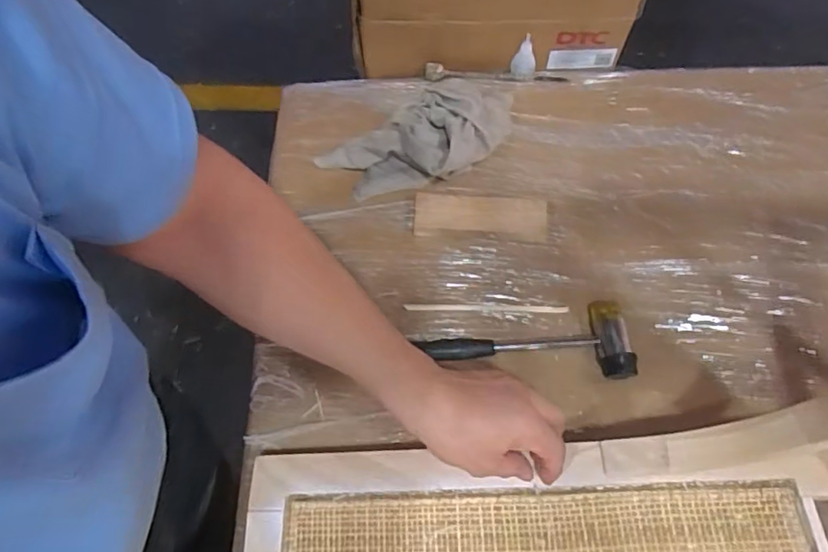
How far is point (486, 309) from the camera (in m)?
0.646
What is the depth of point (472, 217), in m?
0.682
